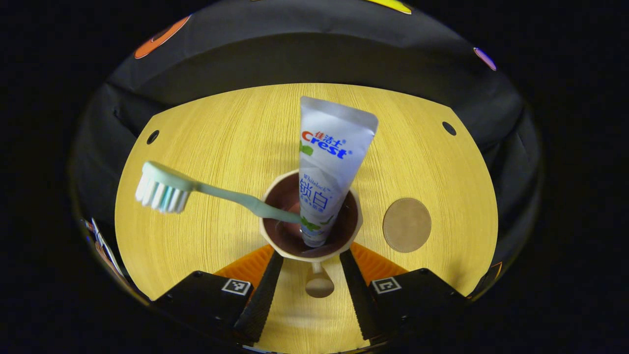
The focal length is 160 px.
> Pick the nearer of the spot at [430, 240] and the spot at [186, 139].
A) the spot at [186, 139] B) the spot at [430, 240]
B
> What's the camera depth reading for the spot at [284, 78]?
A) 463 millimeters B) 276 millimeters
B
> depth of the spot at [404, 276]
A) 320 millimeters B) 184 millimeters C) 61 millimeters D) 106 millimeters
C
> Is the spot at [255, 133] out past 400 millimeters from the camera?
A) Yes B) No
B
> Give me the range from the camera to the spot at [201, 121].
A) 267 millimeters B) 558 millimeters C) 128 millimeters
A
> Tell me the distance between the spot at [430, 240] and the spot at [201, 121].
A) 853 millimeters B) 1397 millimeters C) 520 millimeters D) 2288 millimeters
C
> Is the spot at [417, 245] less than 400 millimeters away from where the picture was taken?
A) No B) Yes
B
